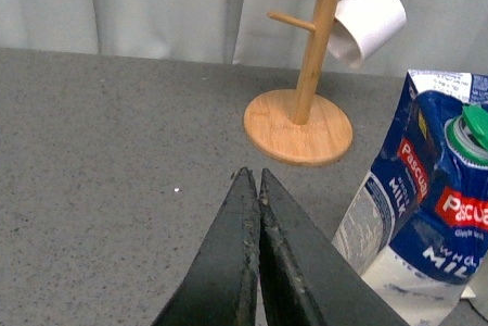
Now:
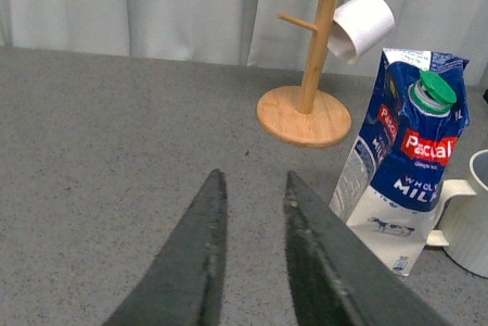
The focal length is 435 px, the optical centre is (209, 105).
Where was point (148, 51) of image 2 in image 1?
[119, 48]
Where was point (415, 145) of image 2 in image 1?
[457, 209]
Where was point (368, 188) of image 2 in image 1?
[386, 249]
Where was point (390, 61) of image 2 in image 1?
[420, 89]
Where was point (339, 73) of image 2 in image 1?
[338, 71]
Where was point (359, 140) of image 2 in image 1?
[371, 177]
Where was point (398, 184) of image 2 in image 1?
[429, 253]
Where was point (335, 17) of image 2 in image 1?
[337, 14]
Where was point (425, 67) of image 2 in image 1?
[464, 96]
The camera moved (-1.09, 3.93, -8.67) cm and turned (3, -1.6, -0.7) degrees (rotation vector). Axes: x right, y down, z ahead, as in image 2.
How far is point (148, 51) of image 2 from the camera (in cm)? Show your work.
Same point in image 1: (119, 48)
Lens distortion: small
Corrected for the turn = (119, 48) rotated by (-3, 1.6, 0.7) degrees = (133, 70)
Parallax in y = 70 - 51 = 19 px
Pixels from centre = 70 - 105 = -35 px
Depth = (focal length * move down - pixels from centre * move ahead) / parallax = (435 * 3.93 - (-35) * (-8.67)) / 19 = (1709.55 - 303.45) / 19 = 1406.1 / 19 = 74.0 cm
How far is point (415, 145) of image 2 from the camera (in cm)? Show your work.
Same point in image 1: (457, 209)
Lens distortion: small
Corrected for the turn = (457, 209) rotated by (-3, 1.6, 0.7) degrees = (476, 239)
Parallax in y = 239 - 145 = 94 px
Pixels from centre = 239 - 105 = 134 px
Depth = (focal length * move down - pixels from centre * move ahead) / parallax = (435 * 3.93 - 134 * (-8.67)) / 94 = (1709.55 - (-1161.78)) / 94 = 2871.33 / 94 = 30.5 cm
